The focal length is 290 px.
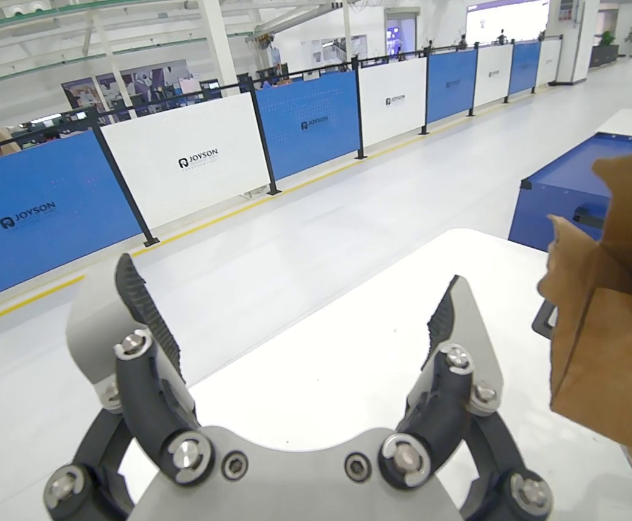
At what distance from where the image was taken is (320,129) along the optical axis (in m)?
3.361

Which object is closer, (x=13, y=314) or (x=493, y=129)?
(x=13, y=314)

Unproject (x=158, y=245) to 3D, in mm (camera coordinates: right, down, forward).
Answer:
(-1489, -142, 2631)

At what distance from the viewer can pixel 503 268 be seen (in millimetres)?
668

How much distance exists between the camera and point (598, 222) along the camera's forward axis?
0.631 meters

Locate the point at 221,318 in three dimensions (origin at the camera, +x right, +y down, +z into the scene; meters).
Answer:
(-0.558, 0.346, 1.675)

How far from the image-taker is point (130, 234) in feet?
8.543

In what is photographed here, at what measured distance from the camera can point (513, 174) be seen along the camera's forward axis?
274.8 cm

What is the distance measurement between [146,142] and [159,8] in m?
4.280

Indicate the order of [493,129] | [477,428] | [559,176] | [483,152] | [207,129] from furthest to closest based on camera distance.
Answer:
[493,129], [483,152], [207,129], [559,176], [477,428]

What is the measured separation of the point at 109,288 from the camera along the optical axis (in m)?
0.075

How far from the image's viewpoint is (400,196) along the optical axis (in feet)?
8.982

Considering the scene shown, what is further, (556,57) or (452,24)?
(452,24)

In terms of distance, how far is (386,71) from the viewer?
3.500m

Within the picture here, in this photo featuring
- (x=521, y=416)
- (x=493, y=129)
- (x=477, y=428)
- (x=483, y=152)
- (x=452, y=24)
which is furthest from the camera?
(x=452, y=24)

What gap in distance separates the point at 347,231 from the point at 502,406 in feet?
6.437

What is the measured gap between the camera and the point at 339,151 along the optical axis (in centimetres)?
364.2

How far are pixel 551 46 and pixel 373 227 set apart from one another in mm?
5694

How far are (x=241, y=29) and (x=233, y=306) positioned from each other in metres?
5.743

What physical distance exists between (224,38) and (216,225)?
1658mm

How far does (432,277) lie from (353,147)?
11.146ft

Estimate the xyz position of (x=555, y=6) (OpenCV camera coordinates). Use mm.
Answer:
(4250, -4485, 4895)
